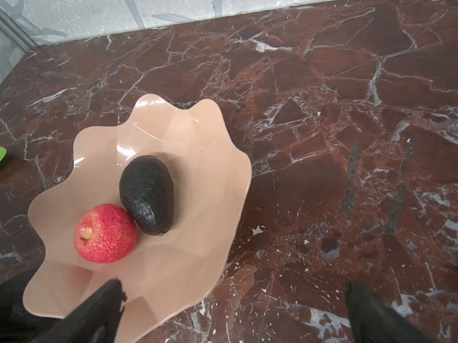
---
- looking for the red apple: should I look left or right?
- Left.
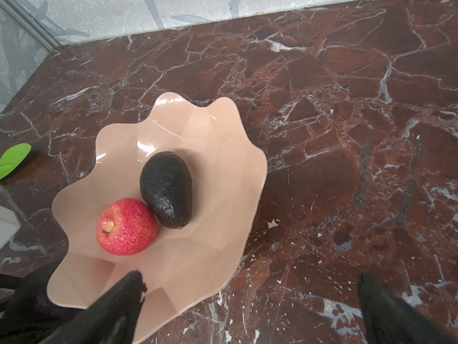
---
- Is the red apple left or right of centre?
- Left.
